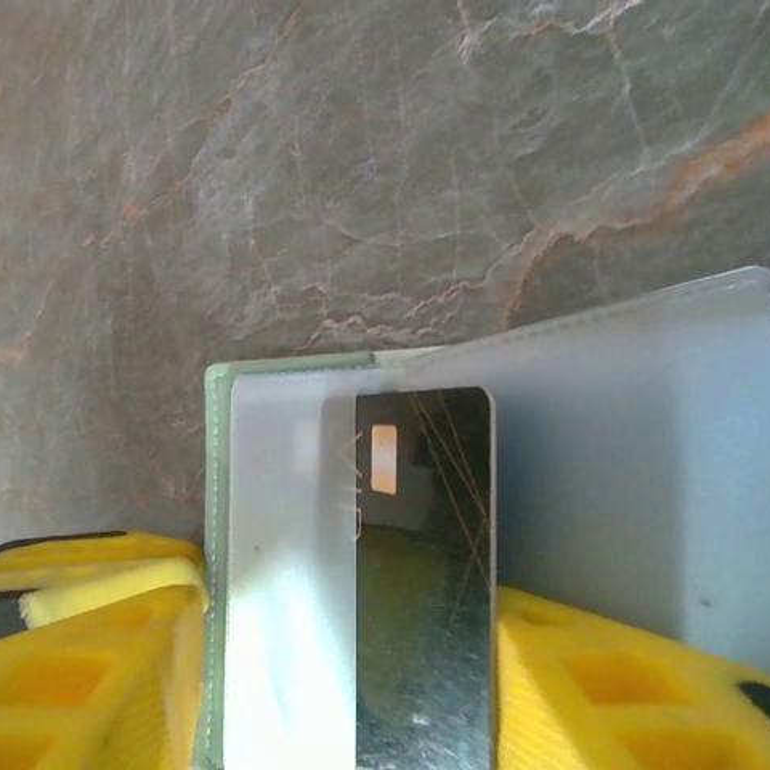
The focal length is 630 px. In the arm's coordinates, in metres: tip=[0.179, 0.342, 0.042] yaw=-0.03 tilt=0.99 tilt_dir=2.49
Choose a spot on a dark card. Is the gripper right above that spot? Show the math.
Dark card: pixel (427, 528)
Going straight down, the gripper lands at: (382, 603)
Gap right in the picture ≈ 0.010 m
Gap up in the picture ≈ 0.013 m
Picture right, in the arm's axes = (cos(yaw), sin(yaw)) = (cos(-0.03), sin(-0.03)) = (1.000, -0.030)
Picture up, in the arm's axes = (-sin(yaw), cos(yaw)) = (0.030, 1.000)
Move = gap right × picture right + gap up × picture up = 0.010 × (1.000, -0.030) + 0.013 × (0.030, 1.000) = (0.010, 0.013) m
Goal = tip + move = (0.179, 0.342) + (0.010, 0.013) = (0.189, 0.355) m
Length of the move = √(0.010² + 0.013²) = 0.016 m
Lined up (within 0.02 m)? 0.016 < 0.02, so yes
